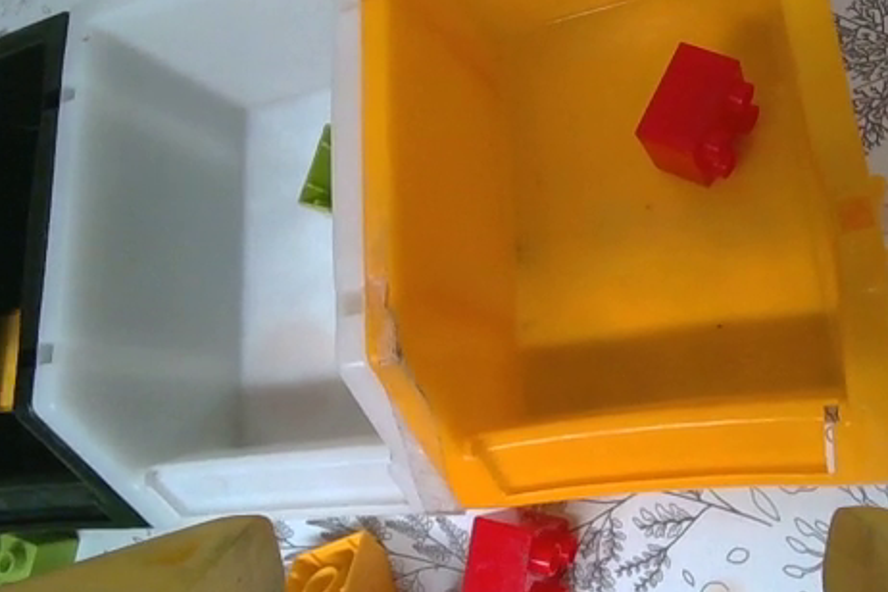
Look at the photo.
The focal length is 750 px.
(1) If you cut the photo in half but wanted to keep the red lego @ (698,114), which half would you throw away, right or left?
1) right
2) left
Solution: 2)
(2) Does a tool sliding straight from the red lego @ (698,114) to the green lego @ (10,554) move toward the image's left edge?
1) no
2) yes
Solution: 2)
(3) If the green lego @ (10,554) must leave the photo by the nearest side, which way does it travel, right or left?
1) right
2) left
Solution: 2)
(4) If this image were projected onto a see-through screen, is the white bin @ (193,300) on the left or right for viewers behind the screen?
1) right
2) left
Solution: 1)
